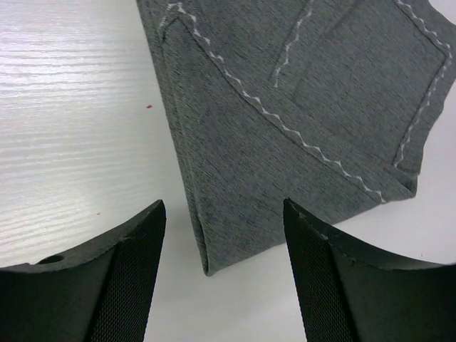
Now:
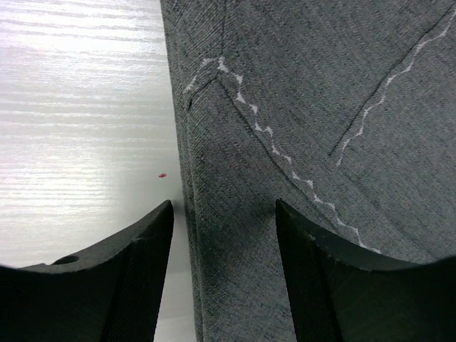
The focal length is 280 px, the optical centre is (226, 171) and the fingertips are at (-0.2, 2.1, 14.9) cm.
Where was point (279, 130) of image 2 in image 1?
[228, 60]
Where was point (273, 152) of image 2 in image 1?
[226, 74]
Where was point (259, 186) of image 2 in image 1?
[221, 100]
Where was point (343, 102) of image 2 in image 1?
[270, 42]
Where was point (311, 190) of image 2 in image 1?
[259, 105]
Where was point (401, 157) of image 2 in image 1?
[321, 80]
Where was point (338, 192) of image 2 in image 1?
[279, 105]
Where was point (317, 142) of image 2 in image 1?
[257, 70]
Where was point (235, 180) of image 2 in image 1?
[203, 91]
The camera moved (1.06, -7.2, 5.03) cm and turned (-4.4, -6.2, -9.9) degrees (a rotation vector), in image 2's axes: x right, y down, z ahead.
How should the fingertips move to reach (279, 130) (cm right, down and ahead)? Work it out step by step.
Same point in image 1: (228, 60)
Lens distortion: small
Without the rotation = (228, 60) rotated by (4.4, 6.2, 9.9) degrees = (281, 38)
Disparity in y = 38 - 130 = -92 px
Pixels from centre = 38 - 171 = -133 px
Depth = (focal length * move down - pixels from centre * move ahead) / disparity = (280 * (-7.2) - (-133) * 5.03) / (-92) = (-2016 - (-668.99)) / (-92) = -1347.01 / (-92) = 14.6 cm
Right of the camera = (x - centre x) * depth / focal length = (279 - 226) * 14.6 / 280 = 2.8 cm
Down from the camera = (y - centre y) * depth / focal length = (130 - 171) * 14.6 / 280 = -2.1 cm
Offset = (right, down, depth) - fingertips = (2.8, -2.1, 14.6) - (-0.2, 2.1, 14.9) = (3.0, -4.2, -0.3) cm
Would closing now pinch that exact spot? no
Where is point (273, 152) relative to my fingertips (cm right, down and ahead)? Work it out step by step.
Same point in image 1: (226, 74)
Lens distortion: small
Without the rotation = (226, 74) rotated by (4.4, 6.2, 9.9) degrees = (276, 52)
Disparity in y = 52 - 152 = -100 px
Pixels from centre = 52 - 171 = -119 px
Depth = (focal length * move down - pixels from centre * move ahead) / disparity = (280 * (-7.2) - (-119) * 5.03) / (-100) = (-2016 - (-598.57)) / (-100) = -1417.43 / (-100) = 14.2 cm
Right of the camera = (x - centre x) * depth / focal length = (273 - 226) * 14.2 / 280 = 2.4 cm
Down from the camera = (y - centre y) * depth / focal length = (152 - 171) * 14.2 / 280 = -1.0 cm
Offset = (right, down, depth) - fingertips = (2.4, -1.0, 14.2) - (-0.2, 2.1, 14.9) = (2.6, -3.1, -0.7) cm
Would closing now pinch that exact spot? no
